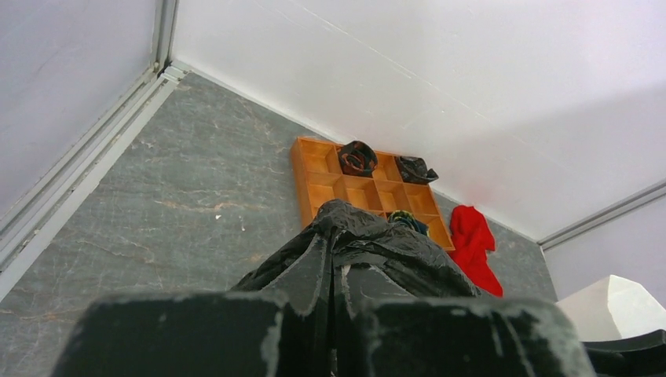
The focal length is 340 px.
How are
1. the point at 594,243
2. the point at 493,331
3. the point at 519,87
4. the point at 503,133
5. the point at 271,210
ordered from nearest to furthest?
the point at 493,331 < the point at 271,210 < the point at 519,87 < the point at 503,133 < the point at 594,243

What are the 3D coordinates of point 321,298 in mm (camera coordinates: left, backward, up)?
(4, -75, -24)

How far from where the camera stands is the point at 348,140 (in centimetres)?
86.5

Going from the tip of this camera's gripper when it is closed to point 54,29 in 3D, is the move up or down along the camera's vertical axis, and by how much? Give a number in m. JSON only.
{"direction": "up", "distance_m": 0.215}

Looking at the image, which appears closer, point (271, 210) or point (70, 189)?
point (70, 189)

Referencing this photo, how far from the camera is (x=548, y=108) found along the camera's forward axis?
29.19 inches

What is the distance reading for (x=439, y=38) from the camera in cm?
66.4

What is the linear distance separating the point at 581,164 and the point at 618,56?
0.924 feet

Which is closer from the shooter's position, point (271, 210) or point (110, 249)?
point (110, 249)

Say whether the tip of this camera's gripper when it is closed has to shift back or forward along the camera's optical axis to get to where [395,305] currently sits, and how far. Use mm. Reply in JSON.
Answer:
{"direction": "back", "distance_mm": 116}

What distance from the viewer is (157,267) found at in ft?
1.62

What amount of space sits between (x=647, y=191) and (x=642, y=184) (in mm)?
25

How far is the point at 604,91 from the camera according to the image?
70.0 centimetres

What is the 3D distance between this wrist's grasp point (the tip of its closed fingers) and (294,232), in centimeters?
50.1

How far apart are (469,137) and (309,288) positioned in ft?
2.69

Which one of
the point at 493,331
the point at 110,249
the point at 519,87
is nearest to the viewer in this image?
the point at 493,331

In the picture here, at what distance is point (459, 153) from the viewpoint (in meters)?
0.86

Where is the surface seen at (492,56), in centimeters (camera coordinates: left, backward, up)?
(-30.8, -67.5, 26.8)

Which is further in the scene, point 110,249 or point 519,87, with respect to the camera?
point 519,87

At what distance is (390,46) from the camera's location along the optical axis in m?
0.69

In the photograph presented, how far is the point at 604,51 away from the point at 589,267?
590 mm

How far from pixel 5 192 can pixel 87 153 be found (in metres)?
0.12

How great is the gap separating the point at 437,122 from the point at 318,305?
0.79 m

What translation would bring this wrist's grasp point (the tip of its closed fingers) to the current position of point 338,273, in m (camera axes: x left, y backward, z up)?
(-0.002, 0.058, -0.004)

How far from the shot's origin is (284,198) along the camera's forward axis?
67.2cm

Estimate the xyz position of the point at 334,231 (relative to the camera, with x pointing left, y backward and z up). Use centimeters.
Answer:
(0.1, -12.7, -1.6)

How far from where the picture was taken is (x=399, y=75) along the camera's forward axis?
28.58 inches
